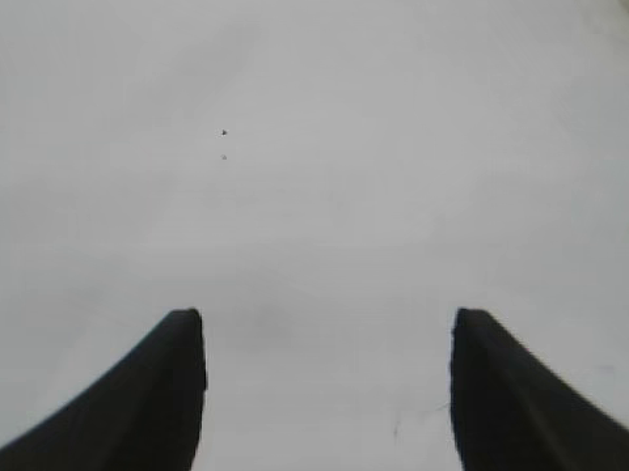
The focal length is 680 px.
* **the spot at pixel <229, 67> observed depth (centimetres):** 42.5
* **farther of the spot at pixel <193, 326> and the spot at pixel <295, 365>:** spot at pixel <295, 365>
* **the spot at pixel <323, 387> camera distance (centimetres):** 32.9
